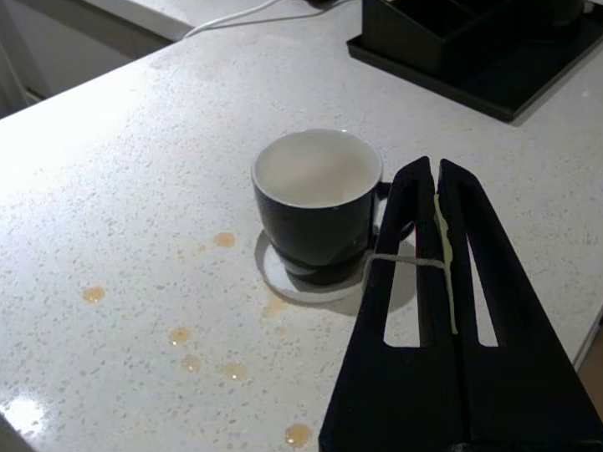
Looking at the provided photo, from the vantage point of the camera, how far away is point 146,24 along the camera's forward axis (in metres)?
0.860

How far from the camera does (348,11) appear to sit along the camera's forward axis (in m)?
0.784

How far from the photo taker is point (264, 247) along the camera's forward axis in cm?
46.4

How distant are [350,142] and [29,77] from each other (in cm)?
126.7

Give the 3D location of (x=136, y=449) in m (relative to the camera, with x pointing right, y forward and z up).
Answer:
(-0.098, 0.355, -0.136)

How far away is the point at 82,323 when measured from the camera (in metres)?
0.425

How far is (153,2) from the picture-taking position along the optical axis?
84.1 cm

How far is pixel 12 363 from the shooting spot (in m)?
0.406

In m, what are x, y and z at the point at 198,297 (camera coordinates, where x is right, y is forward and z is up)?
(-0.075, 0.434, -0.055)

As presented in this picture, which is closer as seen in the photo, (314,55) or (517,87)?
(517,87)

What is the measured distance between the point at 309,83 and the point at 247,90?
0.072 m

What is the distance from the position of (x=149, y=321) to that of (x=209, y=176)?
0.164 meters

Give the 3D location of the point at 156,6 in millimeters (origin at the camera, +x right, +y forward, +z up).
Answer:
(-208, 831, 324)

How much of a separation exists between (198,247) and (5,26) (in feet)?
3.756

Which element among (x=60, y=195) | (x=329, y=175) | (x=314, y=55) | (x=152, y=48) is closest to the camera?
(x=329, y=175)

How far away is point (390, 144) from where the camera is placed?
0.551 metres

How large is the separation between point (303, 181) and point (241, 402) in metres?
0.158

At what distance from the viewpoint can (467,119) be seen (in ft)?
1.889

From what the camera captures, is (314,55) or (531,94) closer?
(531,94)

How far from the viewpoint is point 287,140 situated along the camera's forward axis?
40.7 cm

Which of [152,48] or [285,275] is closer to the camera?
[285,275]

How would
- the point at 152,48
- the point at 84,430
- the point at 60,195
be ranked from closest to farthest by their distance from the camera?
1. the point at 84,430
2. the point at 60,195
3. the point at 152,48

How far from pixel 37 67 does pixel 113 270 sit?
1.081 meters
